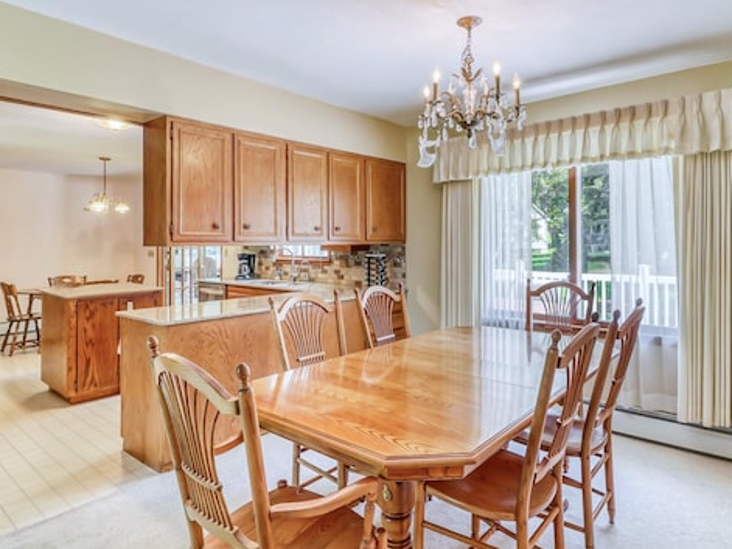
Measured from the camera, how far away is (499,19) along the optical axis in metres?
2.36

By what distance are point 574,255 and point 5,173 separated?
7619mm

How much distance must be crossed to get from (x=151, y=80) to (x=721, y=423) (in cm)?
401

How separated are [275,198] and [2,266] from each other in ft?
18.5

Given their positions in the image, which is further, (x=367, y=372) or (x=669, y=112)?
(x=669, y=112)

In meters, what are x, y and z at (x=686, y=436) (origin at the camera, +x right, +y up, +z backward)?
(2.09, -1.05, -3.03)

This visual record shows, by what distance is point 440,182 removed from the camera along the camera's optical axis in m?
4.26

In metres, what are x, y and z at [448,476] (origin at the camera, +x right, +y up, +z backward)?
(0.22, -0.53, -1.26)

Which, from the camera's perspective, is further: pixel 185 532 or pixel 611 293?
pixel 611 293

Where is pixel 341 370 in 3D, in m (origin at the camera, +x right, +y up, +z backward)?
(-0.11, -0.42, -2.10)

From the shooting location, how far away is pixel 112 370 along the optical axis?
4.29 m

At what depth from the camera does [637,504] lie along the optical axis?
2420 millimetres

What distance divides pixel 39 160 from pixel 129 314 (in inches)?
179

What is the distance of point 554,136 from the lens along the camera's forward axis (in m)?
3.43

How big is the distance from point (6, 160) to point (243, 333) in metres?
5.23

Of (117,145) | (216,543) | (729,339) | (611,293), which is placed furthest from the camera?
(117,145)

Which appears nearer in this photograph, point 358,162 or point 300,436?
point 300,436

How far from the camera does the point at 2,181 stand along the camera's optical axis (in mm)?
6826

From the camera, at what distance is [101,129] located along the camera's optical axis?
174 inches

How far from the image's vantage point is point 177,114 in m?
2.94

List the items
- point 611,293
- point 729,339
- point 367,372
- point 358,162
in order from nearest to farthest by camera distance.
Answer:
1. point 367,372
2. point 729,339
3. point 611,293
4. point 358,162

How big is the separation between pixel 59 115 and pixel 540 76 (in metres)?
3.80

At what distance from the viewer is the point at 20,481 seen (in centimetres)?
278
